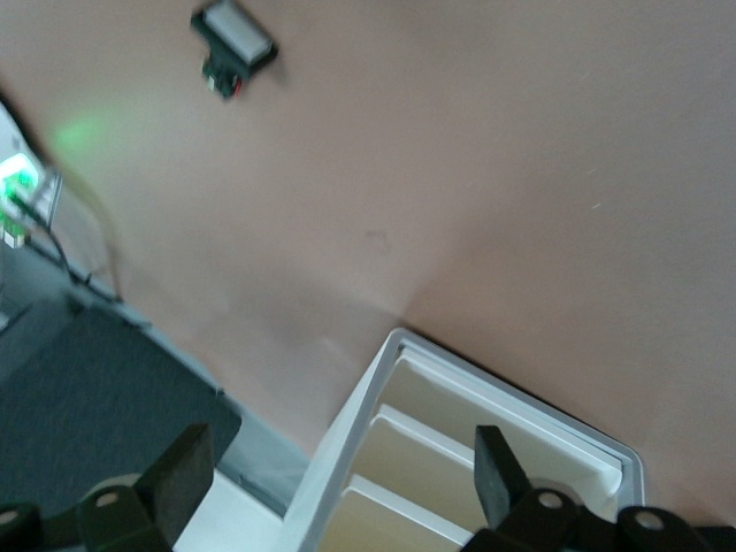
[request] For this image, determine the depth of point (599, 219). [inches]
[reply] The camera is 11.8 inches from point (599, 219).
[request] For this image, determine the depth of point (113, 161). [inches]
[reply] The camera is 18.5 inches from point (113, 161).
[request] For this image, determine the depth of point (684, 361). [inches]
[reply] The camera is 13.8 inches from point (684, 361).
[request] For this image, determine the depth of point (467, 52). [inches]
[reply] The camera is 10.3 inches from point (467, 52).
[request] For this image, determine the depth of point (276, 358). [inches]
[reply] The camera is 24.3 inches from point (276, 358).
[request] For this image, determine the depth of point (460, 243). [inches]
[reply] The camera is 14.2 inches from point (460, 243).
